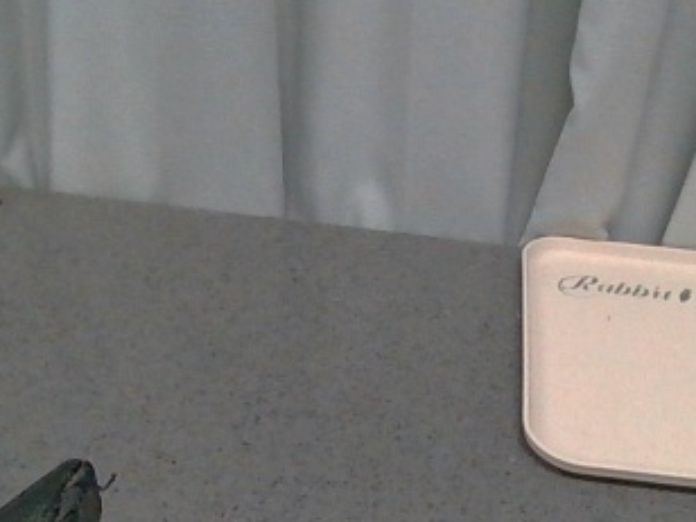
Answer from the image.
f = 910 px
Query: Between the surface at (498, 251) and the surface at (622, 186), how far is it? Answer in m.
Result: 0.108m.
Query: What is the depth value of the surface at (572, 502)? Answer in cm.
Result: 47.3cm.
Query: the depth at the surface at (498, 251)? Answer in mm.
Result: 719mm.
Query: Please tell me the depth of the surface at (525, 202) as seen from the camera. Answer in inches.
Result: 27.8in.
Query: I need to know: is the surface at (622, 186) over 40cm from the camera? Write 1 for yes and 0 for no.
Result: 1
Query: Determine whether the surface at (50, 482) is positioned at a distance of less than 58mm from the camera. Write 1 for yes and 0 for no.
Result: 0
